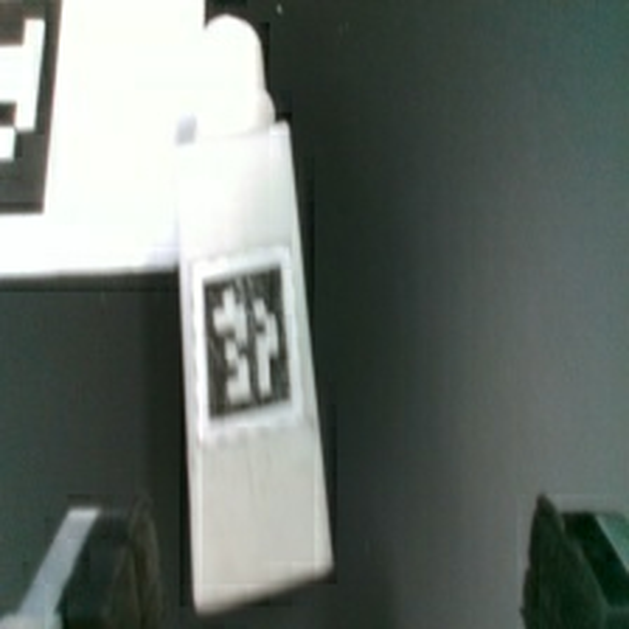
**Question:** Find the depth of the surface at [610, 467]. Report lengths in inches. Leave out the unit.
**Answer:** 5.3

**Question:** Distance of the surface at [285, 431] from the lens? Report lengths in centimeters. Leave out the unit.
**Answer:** 10.1

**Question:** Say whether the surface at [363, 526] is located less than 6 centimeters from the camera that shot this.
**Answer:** nope

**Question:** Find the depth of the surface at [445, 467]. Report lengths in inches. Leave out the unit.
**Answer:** 5.2

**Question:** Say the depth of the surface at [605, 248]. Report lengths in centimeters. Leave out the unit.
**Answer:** 14.9

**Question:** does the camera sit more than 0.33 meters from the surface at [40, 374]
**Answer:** nope

